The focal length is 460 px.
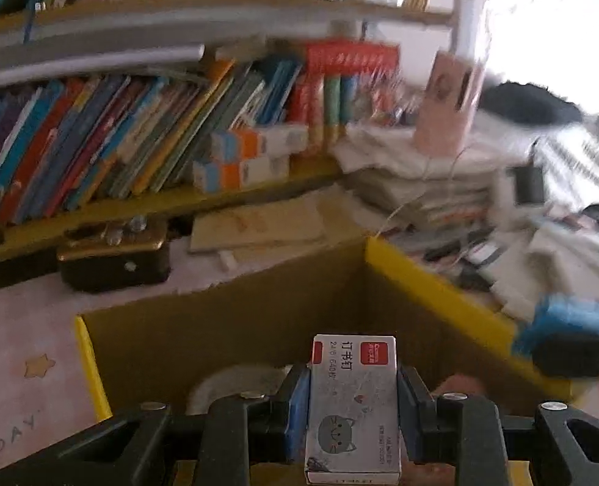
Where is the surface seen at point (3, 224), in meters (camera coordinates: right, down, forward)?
(-0.426, -0.032, 0.556)

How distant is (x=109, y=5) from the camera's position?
47.8 cm

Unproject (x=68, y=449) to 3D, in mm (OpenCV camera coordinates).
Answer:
(-45, 38, 73)

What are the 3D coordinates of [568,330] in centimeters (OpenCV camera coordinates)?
(10.5, 3.4, 15.5)

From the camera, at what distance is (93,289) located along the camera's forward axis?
0.50m

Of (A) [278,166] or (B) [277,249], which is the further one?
(A) [278,166]

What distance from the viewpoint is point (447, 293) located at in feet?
0.99

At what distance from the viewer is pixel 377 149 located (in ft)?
2.28

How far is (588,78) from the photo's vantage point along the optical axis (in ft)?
5.29

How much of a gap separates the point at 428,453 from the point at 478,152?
0.66 meters

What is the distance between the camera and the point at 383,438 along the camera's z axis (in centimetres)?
11.8

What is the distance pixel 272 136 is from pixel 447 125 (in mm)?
270

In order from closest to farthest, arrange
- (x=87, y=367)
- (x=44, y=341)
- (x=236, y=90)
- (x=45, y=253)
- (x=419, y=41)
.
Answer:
(x=87, y=367) → (x=44, y=341) → (x=45, y=253) → (x=236, y=90) → (x=419, y=41)

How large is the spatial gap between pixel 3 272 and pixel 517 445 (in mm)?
634

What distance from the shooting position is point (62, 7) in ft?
1.47

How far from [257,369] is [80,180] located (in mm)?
434

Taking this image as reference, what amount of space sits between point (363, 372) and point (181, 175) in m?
0.61

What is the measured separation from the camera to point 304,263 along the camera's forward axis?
0.35m

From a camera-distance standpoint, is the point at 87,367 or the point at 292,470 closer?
the point at 87,367

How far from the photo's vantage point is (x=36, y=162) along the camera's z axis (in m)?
0.56

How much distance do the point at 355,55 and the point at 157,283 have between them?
21.41 inches

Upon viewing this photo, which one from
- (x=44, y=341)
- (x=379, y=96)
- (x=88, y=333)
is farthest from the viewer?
(x=379, y=96)

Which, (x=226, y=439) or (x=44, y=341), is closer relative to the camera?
(x=226, y=439)
